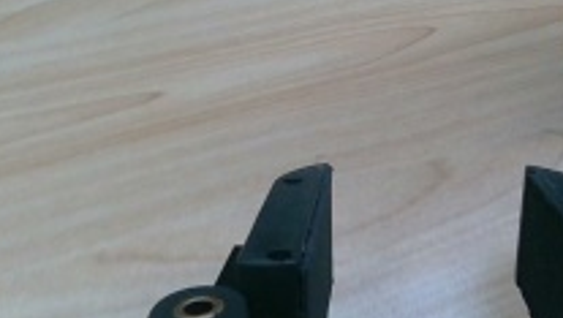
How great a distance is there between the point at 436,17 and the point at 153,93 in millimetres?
106

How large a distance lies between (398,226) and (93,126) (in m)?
0.101

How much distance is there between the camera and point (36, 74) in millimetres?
215

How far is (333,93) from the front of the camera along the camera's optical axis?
0.197m

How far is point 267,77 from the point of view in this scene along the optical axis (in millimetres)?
204

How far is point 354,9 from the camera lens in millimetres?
226

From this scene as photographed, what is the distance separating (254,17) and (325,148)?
0.234 feet

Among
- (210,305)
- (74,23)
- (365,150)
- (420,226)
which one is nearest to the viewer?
(210,305)

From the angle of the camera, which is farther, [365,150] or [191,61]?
[191,61]

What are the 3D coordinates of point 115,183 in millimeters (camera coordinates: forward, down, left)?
(180, 7, 47)

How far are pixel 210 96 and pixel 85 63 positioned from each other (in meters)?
0.048

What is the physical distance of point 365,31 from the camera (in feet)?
0.714

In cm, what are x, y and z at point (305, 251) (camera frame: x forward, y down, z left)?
(7.8, 1.2, -0.3)

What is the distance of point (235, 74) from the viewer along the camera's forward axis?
20.7cm

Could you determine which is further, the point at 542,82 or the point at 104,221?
the point at 542,82

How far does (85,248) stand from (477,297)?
104 millimetres

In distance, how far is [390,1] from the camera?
0.749ft

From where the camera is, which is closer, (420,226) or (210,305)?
(210,305)

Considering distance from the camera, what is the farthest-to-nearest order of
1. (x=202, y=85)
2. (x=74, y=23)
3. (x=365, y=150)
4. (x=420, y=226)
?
(x=74, y=23) > (x=202, y=85) > (x=365, y=150) > (x=420, y=226)

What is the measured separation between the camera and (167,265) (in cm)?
16.0

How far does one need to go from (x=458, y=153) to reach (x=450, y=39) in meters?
0.056

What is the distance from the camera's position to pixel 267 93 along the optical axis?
199mm

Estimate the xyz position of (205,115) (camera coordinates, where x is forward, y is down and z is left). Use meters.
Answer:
(0.195, -0.014, 0.023)
